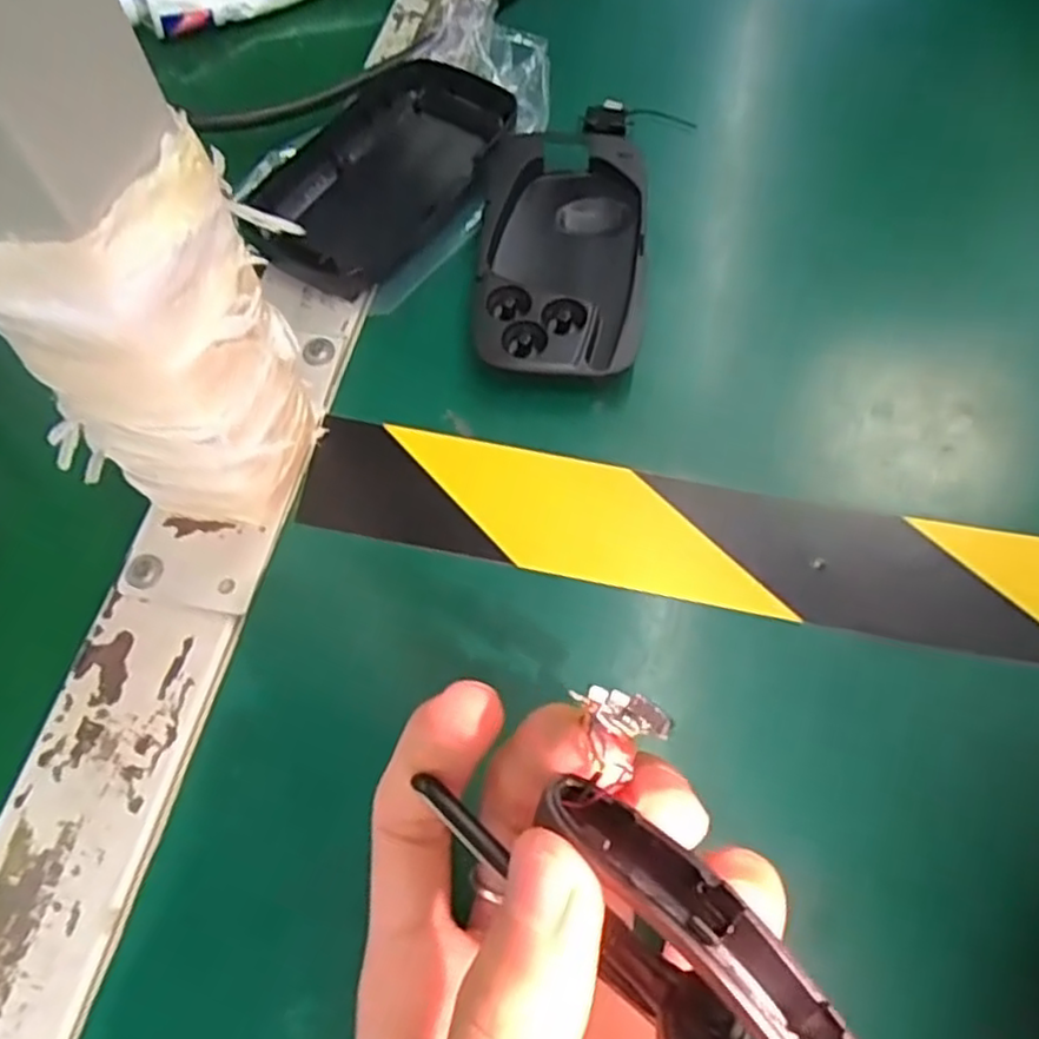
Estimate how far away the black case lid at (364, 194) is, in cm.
29.4
